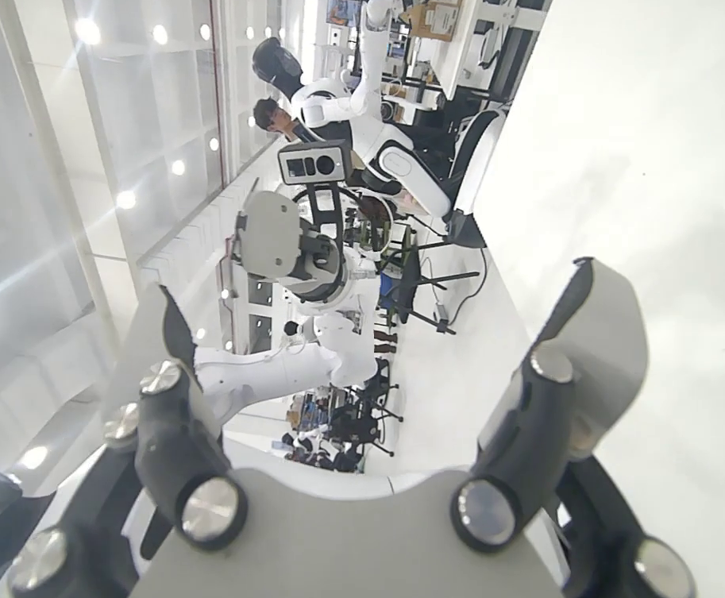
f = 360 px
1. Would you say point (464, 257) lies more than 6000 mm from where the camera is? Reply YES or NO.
NO
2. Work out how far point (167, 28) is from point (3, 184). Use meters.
2.259
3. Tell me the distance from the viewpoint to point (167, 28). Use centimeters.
360.9
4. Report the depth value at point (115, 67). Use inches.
126.9
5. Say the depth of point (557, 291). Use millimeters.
363
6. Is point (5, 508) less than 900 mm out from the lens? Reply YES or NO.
YES
